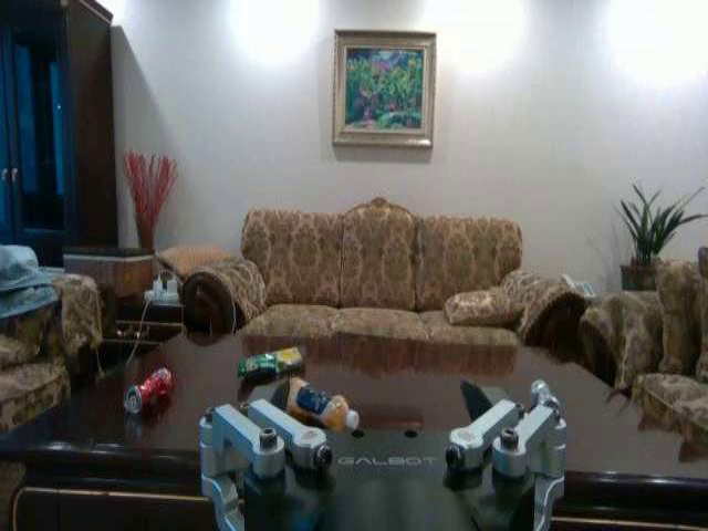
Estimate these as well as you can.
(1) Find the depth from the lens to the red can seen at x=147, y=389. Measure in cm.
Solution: Roughly 96.8 centimetres from the viewpoint.
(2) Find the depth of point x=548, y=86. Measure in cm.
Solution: Roughly 275.5 centimetres from the viewpoint.
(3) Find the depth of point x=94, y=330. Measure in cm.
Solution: Roughly 159.3 centimetres from the viewpoint.
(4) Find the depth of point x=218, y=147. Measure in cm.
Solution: Roughly 289.2 centimetres from the viewpoint.
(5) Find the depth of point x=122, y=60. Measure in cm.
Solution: Roughly 284.1 centimetres from the viewpoint.
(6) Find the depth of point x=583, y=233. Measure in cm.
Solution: Roughly 282.7 centimetres from the viewpoint.
